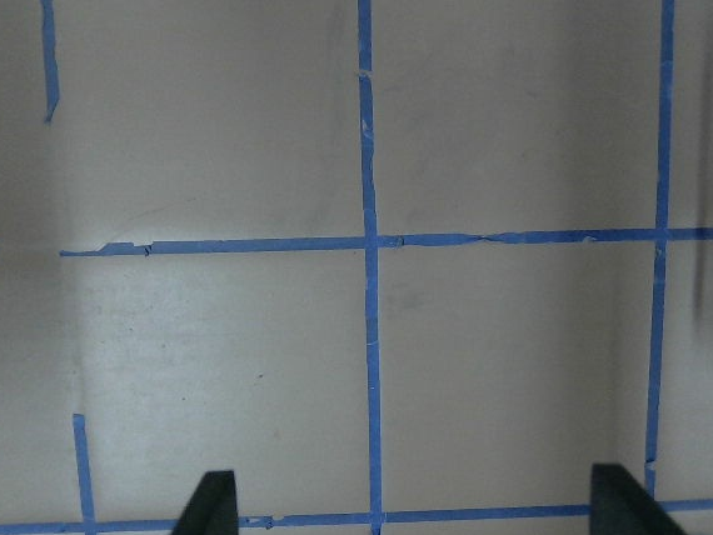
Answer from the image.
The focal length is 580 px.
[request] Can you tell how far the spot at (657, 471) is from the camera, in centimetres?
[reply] 49.3 cm
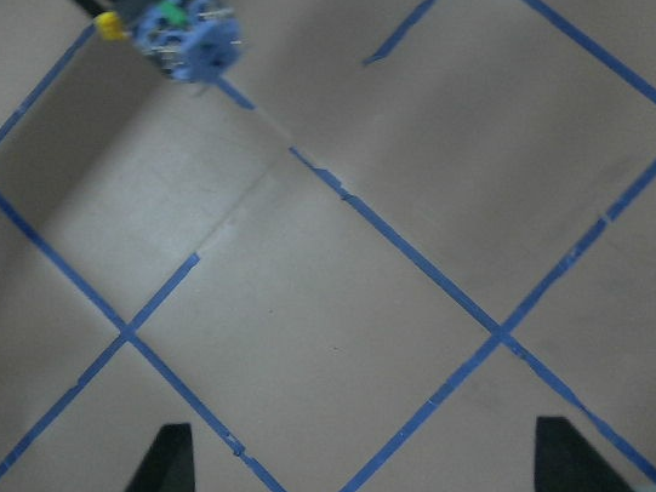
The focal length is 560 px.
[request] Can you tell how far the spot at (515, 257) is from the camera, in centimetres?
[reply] 48.6 cm
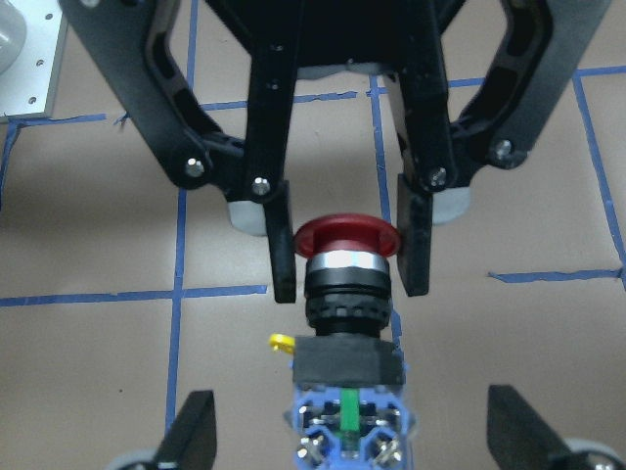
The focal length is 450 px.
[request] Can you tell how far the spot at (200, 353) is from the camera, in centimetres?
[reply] 48.5 cm
